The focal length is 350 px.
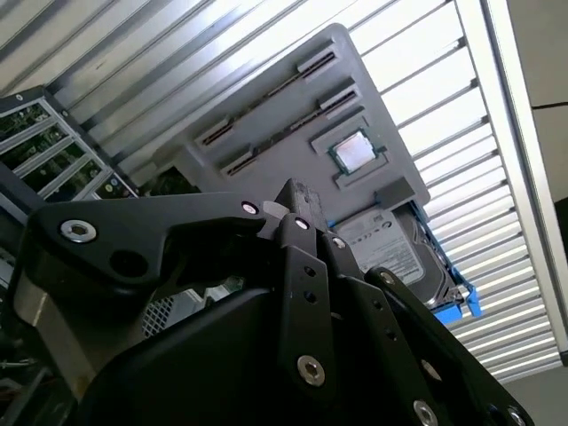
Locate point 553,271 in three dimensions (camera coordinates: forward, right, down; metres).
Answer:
(0.447, 0.348, 0.076)

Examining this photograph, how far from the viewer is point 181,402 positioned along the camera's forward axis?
0.055m

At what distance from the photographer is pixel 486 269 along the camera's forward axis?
1.429ft

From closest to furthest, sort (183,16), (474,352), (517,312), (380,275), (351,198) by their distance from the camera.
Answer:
(380,275)
(183,16)
(351,198)
(517,312)
(474,352)

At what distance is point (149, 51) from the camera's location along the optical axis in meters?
0.300

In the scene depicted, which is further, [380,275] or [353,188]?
[353,188]

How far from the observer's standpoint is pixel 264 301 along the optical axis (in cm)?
8.5

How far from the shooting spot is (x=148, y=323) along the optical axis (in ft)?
0.957

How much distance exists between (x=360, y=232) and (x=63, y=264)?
0.309 metres

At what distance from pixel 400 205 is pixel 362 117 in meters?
0.095

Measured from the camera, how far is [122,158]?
350 mm

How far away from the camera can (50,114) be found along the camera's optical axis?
1.004 feet

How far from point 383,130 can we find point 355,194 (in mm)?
73

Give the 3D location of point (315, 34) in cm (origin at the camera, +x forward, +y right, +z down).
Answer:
(29.5, 2.7, -15.1)

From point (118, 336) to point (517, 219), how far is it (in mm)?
450

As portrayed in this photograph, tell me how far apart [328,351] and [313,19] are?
0.952 feet

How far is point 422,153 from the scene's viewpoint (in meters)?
0.354

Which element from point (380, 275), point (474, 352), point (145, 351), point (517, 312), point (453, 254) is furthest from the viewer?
point (474, 352)

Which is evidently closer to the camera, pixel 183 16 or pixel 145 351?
pixel 145 351

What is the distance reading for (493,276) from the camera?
44.2 cm

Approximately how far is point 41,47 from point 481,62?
15.14 inches

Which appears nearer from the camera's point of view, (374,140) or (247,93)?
(247,93)

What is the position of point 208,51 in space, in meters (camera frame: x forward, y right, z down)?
(0.301, -0.065, -0.139)
